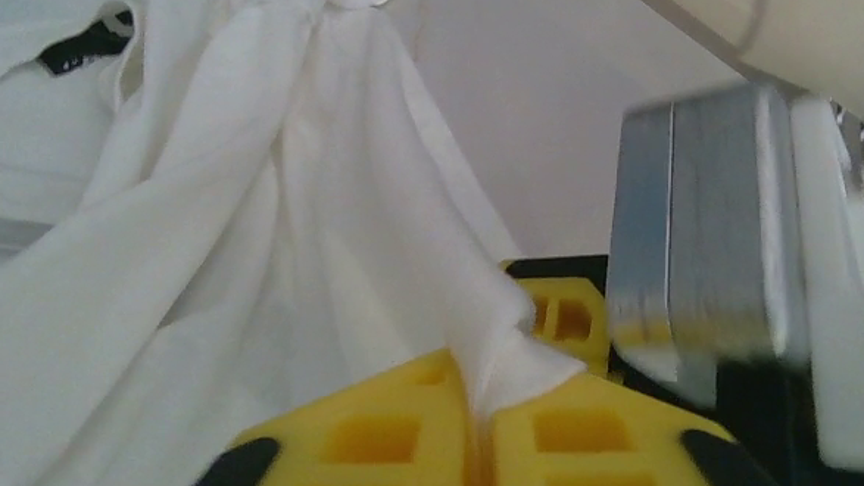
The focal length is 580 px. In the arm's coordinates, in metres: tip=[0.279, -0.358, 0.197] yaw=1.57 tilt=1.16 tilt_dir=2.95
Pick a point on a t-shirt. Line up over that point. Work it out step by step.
T-shirt: at (221, 175)
Where the gripper would land: (481, 375)
Offset right in the image ≈ -0.063 m
Offset up in the image ≈ 0.126 m
Image right, in the arm's axes = (cos(yaw), sin(yaw)) = (cos(1.57), sin(1.57)) = (0.001, 1.000)
Image up, in the arm's axes = (-sin(yaw), cos(yaw)) = (-1.000, 0.001)
Move = offset right * image right + offset up * image up = -0.063 * (0.001, 1.000) + 0.126 * (-1.000, 0.001) = (-0.126, -0.063) m
Target = tip + move = (0.279, -0.358) + (-0.126, -0.063) = (0.153, -0.421) m
Length of the move = sqrt((-0.126)^2 + (-0.063)^2) = 0.141 m
Lined up to begin with (within 0.02 m)? 0.141 >= 0.02, so no
